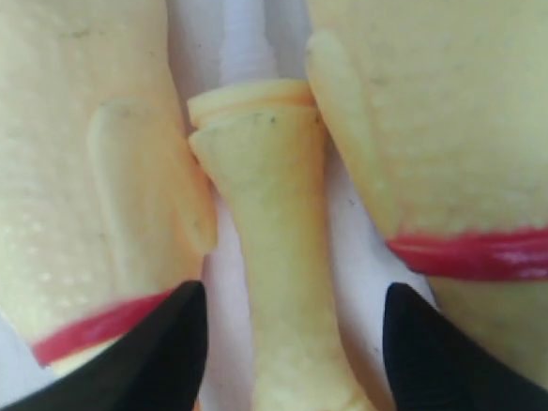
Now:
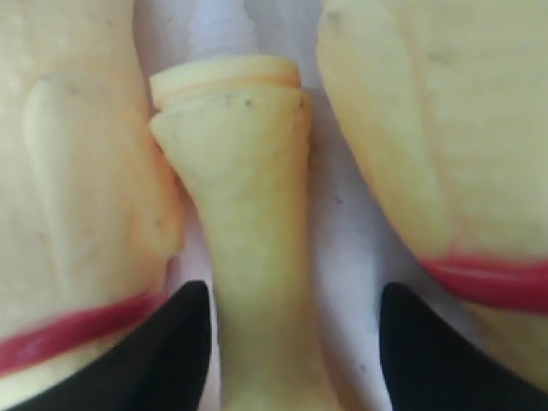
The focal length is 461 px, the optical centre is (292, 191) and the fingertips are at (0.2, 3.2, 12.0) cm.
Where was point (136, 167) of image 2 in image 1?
[178, 176]
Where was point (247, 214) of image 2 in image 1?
[273, 215]
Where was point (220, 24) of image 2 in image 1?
[245, 52]
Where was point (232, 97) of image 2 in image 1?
[258, 115]
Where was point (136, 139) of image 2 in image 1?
[177, 152]
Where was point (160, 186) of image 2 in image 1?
[197, 191]
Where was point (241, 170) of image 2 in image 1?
[267, 177]
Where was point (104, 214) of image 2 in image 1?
[153, 217]
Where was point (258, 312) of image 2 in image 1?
[284, 300]
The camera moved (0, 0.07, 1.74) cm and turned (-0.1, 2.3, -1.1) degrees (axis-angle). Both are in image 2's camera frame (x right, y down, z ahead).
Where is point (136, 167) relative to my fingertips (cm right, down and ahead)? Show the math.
Same point in image 1: (178, 176)
Lens distortion: small
Corrected for the turn = (178, 176) rotated by (0.1, -2.3, 1.1) degrees = (158, 173)
Shift in x = 158 - 136 = 22 px
Pixels from centre = 158 - 292 = -134 px
Depth = (focal length · move right - pixels from centre · move ahead) / shift = (461 · 0 - (-134) · 1.74) / 22 = (0 - (-233.16)) / 22 = 233.16 / 22 = 10.6 cm
Right of the camera = (x - centre x) · depth / focal length = (136 - 292) · 10.6 / 461 = -3.6 cm
Down from the camera = (y - centre y) · depth / focal length = (167 - 191) · 10.6 / 461 = -0.6 cm
From the fingertips = (right, down, depth) - fingertips = (-3.6, -0.6, 10.6) - (0.2, 3.2, 12.0) = (-3.8, -3.8, -1.4) cm
Between the fingers? no
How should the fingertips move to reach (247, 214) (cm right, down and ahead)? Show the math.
Same point in image 1: (273, 215)
Lens distortion: small
Corrected for the turn = (273, 215) rotated by (0.1, -2.3, 1.1) degrees = (254, 214)
Shift in x = 254 - 247 = 7 px, too small to triangulate
Depth by eye ≈ 10.8 cm
Right of the camera = (x - centre x) · depth / focal length = (247 - 292) · 10.8 / 461 = -1.1 cm
Down from the camera = (y - centre y) · depth / focal length = (214 - 191) · 10.8 / 461 = 0.5 cm
From the fingertips = (right, down, depth) - fingertips = (-1.1, 0.5, 10.8) - (0.2, 3.2, 12.0) = (-1.3, -2.7, -1.2) cm
Between the fingers? no
